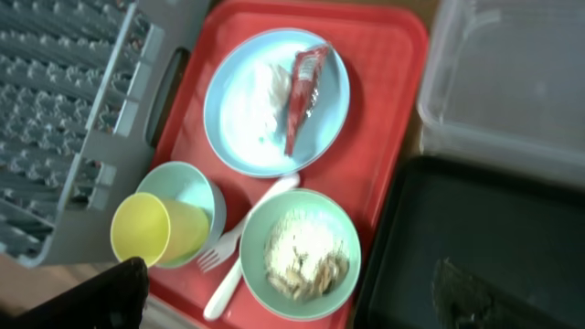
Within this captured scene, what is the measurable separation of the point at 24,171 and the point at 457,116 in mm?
634

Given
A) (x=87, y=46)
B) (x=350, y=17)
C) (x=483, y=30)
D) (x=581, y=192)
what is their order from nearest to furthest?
(x=581, y=192), (x=483, y=30), (x=350, y=17), (x=87, y=46)

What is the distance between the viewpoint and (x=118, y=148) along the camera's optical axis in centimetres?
36.6

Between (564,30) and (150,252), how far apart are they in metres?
0.470

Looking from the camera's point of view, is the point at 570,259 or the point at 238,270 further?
the point at 238,270

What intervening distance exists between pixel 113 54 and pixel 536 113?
1.466 ft

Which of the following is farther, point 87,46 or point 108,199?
point 87,46

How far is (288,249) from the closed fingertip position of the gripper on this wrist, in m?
0.228

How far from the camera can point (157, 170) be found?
353mm

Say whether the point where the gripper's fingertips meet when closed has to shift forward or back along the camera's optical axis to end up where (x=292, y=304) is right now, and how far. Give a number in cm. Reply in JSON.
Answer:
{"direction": "forward", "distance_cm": 19.4}

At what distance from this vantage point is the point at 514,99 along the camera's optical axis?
28.2 centimetres

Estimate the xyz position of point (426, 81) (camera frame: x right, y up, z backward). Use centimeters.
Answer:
(10.2, 6.1, -21.9)

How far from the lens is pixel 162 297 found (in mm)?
363

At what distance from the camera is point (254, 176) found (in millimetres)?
362

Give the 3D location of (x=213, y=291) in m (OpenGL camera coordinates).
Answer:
(-0.090, -0.152, -0.350)

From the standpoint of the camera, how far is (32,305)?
1.459ft

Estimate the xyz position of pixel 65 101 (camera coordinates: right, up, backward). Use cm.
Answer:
(-36.3, 10.0, -47.5)

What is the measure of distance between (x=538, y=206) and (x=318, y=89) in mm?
244

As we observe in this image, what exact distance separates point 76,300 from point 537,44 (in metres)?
0.391

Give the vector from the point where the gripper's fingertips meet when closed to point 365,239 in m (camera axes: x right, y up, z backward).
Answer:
(0.076, -0.042, -0.204)

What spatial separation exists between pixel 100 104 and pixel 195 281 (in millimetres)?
235

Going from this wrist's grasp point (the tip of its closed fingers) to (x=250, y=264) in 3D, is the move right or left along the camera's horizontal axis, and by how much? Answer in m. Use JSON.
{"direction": "left", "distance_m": 0.040}

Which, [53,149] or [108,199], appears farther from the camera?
[53,149]

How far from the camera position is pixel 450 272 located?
0.279 ft

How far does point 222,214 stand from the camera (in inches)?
13.45

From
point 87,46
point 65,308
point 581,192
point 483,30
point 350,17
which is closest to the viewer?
point 65,308

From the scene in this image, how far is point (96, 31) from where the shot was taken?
0.434 m
